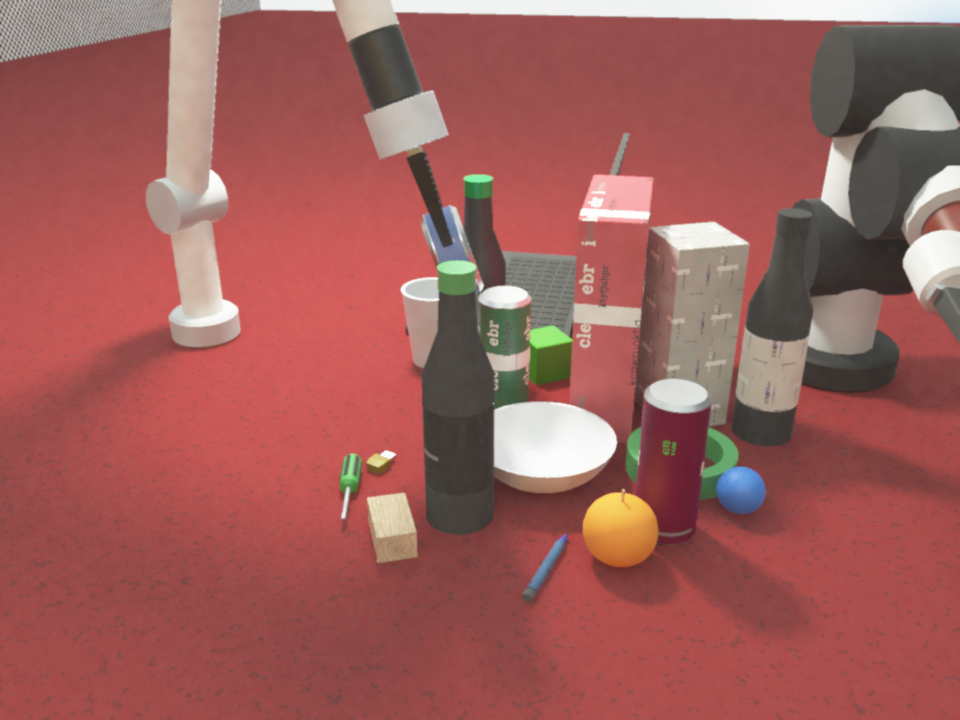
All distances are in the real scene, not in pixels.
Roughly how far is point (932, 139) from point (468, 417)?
0.512 meters

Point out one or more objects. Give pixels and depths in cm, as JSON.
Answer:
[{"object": "bottle", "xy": [775, 339], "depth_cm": 85.3}, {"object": "box", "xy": [610, 298], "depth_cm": 84.5}]

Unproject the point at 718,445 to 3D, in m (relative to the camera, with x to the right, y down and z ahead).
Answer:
(0.228, 0.082, 0.864)

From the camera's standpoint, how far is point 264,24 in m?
4.571

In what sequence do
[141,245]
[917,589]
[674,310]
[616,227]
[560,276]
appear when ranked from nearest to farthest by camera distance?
[917,589] → [616,227] → [674,310] → [560,276] → [141,245]

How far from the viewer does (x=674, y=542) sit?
29.68 inches

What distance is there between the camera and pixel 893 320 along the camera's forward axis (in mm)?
1186

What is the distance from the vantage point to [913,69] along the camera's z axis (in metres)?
0.861

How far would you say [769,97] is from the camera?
8.776 ft

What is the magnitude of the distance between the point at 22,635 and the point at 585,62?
3.057 meters

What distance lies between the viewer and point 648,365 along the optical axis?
0.940 m

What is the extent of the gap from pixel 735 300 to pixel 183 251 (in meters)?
0.633

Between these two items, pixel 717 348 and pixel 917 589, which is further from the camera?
pixel 717 348

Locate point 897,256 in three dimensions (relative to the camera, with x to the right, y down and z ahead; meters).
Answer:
(0.439, -0.109, 0.952)

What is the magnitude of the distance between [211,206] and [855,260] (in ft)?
2.366

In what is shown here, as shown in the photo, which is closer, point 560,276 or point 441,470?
point 441,470

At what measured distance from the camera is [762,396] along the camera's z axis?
0.882 metres

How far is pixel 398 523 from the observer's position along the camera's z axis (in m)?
0.747
